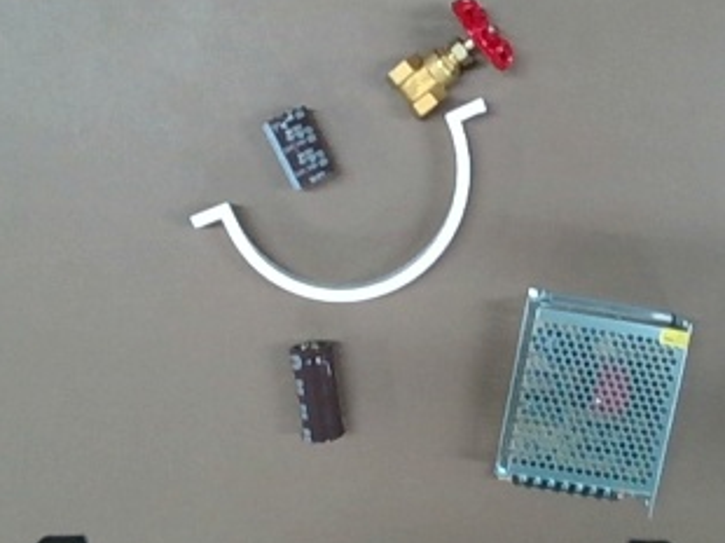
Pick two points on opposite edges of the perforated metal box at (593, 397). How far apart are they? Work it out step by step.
True span ≈ 10.2 cm
Opposite edges: (513, 382), (671, 413)
Apparent span = sqrt((671 - 513)^2 + (413 - 382)^2) = 161 px
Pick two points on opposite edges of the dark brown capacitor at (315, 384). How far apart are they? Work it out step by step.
True span ≈ 6.6 cm
Opposite edges: (312, 340), (321, 440)
Apparent span = sqrt((321 - 312)^2 + (440 - 340)^2) = 100 px
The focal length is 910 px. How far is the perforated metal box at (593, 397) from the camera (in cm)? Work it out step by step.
Depth = focal length * true span / apparent span = 910 * 10.2 / 161 = 57.7 cm
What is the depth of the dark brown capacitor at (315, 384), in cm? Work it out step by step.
Depth = focal length * true span / apparent span = 910 * 6.6 / 100 = 60.1 cm
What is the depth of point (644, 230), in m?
0.598
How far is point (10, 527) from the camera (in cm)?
61.3
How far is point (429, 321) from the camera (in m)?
0.602
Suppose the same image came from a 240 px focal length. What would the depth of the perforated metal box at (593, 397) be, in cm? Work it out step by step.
Depth = focal length * true span / apparent span = 240 * 10.2 / 161 = 15.2 cm
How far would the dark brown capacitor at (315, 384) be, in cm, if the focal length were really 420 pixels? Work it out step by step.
Depth = focal length * true span / apparent span = 420 * 6.6 / 100 = 27.7 cm
